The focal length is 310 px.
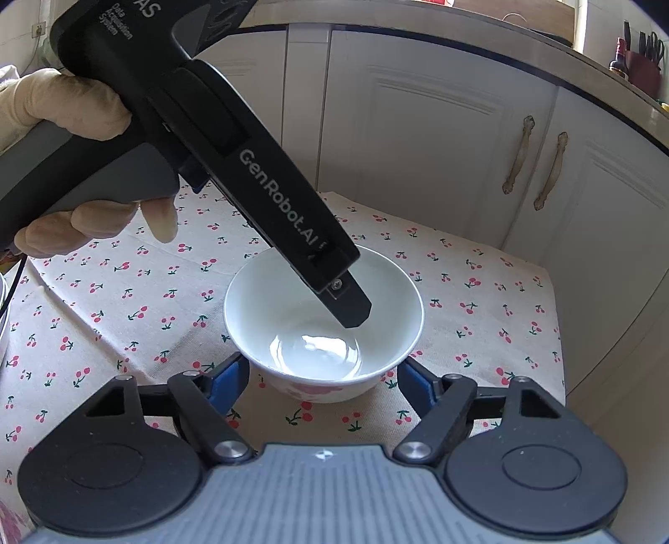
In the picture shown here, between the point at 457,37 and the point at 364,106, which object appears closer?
the point at 457,37

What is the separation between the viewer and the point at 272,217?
0.271 ft

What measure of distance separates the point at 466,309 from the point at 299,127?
47.6 cm

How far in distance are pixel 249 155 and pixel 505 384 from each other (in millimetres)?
211

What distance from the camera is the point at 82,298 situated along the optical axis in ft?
0.718

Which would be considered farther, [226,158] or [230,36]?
[230,36]

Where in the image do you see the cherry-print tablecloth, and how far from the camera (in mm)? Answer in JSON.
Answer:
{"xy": [481, 293], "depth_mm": 260}

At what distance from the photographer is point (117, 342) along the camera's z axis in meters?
0.190

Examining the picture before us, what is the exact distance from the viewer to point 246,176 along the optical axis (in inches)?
3.01

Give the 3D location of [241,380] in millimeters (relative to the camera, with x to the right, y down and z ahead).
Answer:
(-35, 38, 120)

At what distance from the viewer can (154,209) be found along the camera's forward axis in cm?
11.7

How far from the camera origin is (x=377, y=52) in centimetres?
39.7

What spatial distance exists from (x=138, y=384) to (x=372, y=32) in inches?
21.90

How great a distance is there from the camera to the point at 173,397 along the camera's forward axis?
7.8 cm

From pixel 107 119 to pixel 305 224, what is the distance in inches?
3.06

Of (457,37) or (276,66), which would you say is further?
(276,66)

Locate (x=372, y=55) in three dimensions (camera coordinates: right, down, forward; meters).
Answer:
(0.077, -0.382, 0.405)

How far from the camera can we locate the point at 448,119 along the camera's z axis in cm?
42.4
